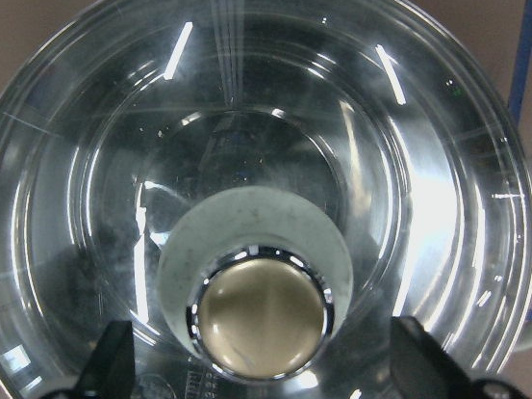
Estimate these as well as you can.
* **approach-axis distance from the fingertips to the lid at pixel (285, 107):** 0.114m
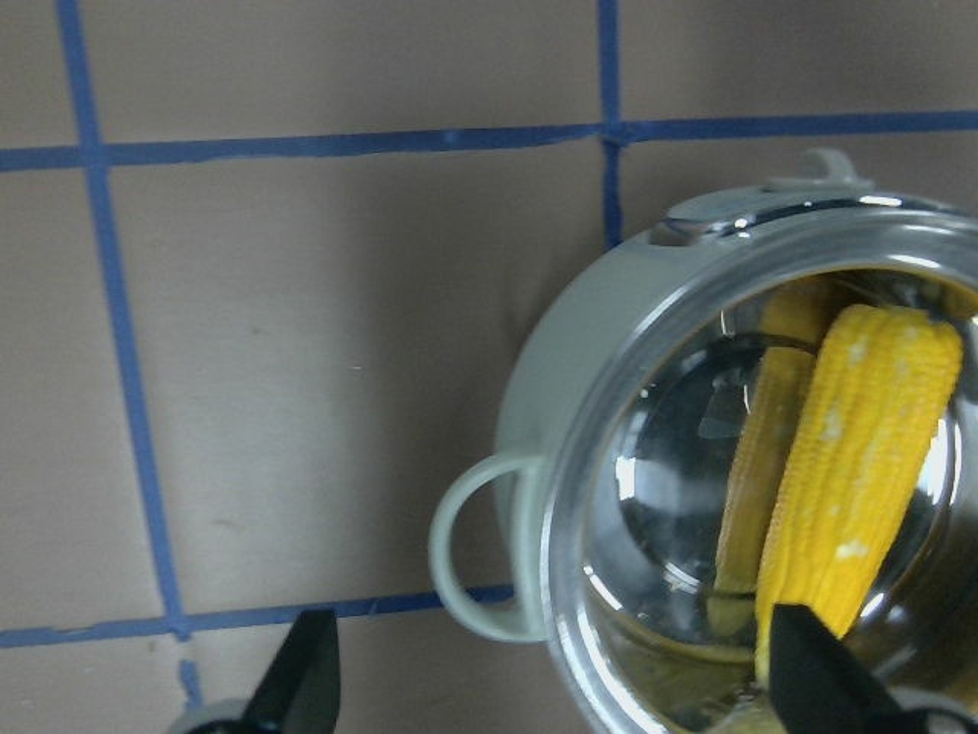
* **approach-axis distance from the fingertips to the corn at pixel (888, 366):** 0.136m
